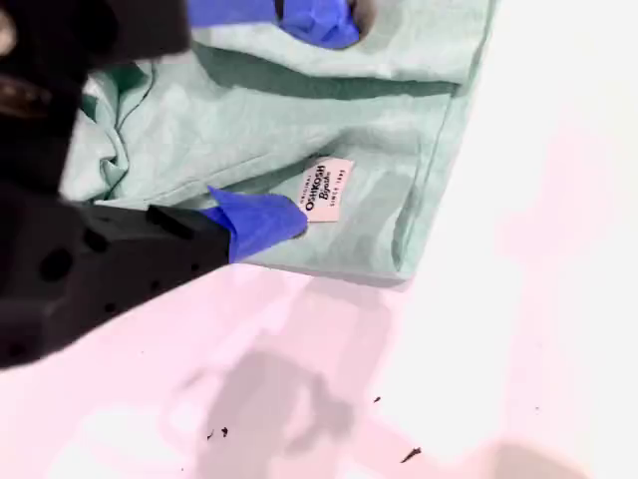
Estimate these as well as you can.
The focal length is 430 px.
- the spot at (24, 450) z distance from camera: 211mm
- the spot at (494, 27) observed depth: 125mm
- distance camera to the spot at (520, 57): 121mm
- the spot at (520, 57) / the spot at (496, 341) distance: 86mm
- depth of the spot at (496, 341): 115mm
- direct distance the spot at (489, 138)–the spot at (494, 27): 35mm
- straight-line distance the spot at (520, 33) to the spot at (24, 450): 282mm
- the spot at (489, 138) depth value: 122mm
